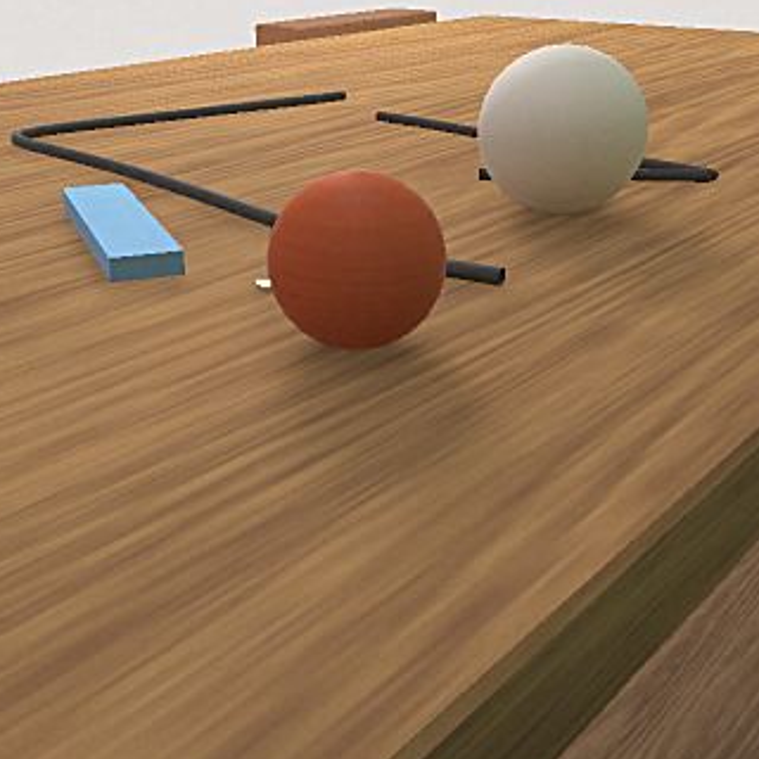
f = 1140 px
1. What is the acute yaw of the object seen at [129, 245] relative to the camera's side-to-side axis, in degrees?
67 deg.
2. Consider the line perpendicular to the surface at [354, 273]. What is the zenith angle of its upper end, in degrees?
81 deg.
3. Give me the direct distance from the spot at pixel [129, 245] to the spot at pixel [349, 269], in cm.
10.6 cm.
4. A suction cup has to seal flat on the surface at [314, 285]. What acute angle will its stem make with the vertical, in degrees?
89 deg.
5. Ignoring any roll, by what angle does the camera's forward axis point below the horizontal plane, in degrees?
23 deg.
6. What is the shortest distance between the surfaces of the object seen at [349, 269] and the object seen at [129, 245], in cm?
5.5 cm.
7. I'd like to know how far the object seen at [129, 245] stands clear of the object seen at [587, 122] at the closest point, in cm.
11.2 cm.
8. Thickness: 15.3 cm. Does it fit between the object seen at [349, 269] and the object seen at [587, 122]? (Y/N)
N.
